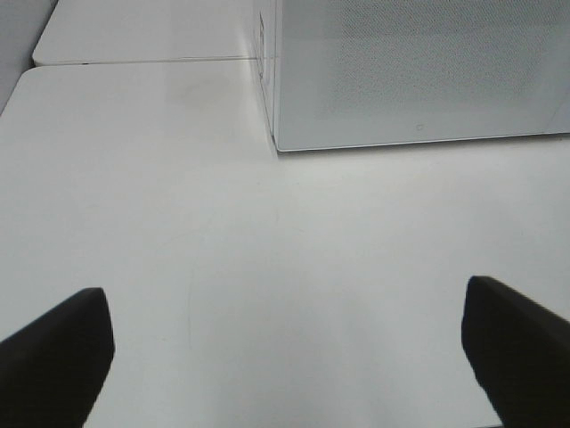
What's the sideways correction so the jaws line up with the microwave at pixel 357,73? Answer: 6.7 centimeters to the right
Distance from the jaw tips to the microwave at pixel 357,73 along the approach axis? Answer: ~28.3 centimeters
